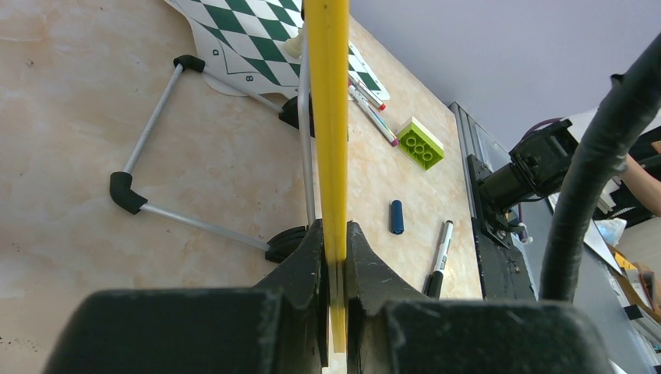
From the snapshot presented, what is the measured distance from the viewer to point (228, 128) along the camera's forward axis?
0.27 m

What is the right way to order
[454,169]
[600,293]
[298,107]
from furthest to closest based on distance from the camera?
[600,293]
[454,169]
[298,107]

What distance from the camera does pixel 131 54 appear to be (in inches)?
9.79

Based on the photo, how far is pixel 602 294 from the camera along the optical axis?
705 mm

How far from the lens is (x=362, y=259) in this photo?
98mm

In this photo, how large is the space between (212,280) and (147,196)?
0.06m

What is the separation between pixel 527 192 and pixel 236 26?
455 mm

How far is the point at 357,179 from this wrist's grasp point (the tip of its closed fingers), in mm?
209

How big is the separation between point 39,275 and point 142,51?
0.18m

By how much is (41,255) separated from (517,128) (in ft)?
2.89

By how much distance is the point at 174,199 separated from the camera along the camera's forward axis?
209 mm

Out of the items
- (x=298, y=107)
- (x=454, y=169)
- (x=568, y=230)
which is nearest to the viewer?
(x=568, y=230)

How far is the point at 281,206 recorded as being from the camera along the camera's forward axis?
26.3 cm

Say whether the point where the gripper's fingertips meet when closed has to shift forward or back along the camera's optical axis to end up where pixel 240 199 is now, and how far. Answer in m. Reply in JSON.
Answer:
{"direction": "forward", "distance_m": 0.092}

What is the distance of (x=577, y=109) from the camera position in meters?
0.75

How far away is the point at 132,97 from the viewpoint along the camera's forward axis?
0.748ft

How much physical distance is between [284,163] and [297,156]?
20 millimetres

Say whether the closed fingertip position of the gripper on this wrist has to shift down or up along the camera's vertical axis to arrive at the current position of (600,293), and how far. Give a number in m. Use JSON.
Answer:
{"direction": "down", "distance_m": 0.204}

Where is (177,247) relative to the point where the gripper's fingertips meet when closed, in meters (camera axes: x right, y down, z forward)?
(-0.092, 0.016, 0.044)

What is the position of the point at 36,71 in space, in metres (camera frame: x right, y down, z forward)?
(-0.176, -0.068, 0.195)

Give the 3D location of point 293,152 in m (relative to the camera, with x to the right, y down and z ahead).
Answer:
(-0.039, -0.032, 0.308)

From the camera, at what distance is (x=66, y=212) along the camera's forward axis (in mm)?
167

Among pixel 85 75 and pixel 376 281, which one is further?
pixel 85 75

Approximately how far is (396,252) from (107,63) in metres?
0.28

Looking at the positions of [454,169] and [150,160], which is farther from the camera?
[454,169]

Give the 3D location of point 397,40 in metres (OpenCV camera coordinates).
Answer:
(0.131, -0.317, 0.724)

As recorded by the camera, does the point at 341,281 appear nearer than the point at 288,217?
Yes
